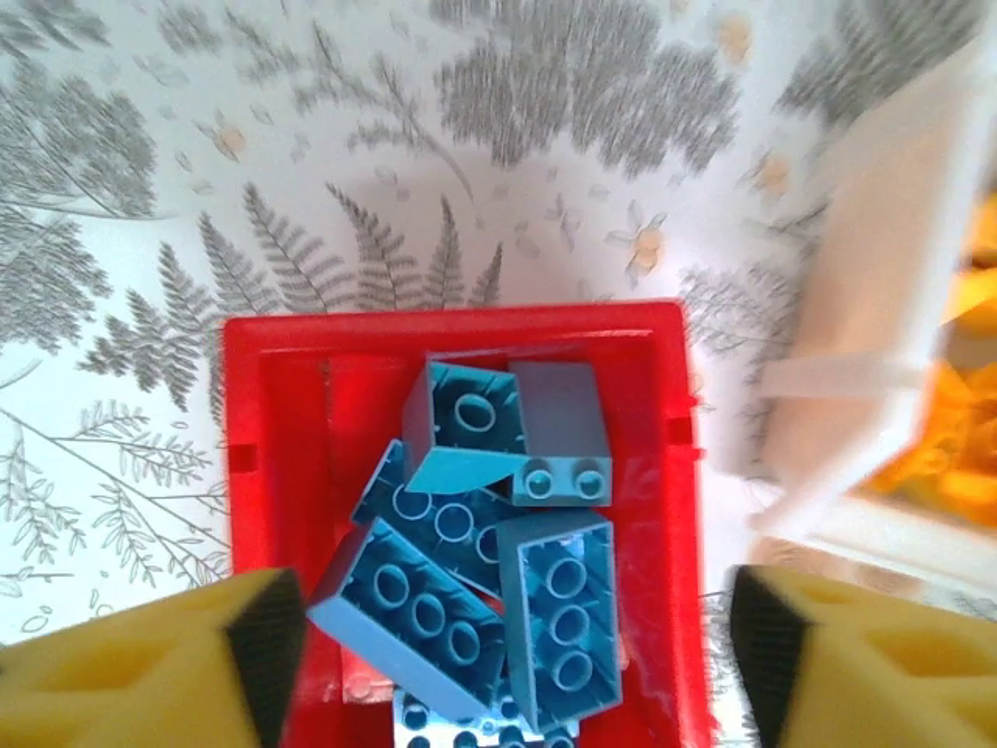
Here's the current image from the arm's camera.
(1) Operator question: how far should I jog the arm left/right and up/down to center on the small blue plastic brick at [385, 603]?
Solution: Jog 37 millimetres to the left and 68 millimetres down.
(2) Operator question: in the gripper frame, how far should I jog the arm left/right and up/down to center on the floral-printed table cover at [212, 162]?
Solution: The alignment correction needed for the floral-printed table cover at [212, 162] in the gripper frame is 111 millimetres to the left and 45 millimetres up.
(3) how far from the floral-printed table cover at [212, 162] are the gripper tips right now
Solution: The floral-printed table cover is 206 millimetres away.
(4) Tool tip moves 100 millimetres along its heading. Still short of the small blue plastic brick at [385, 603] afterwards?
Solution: nope
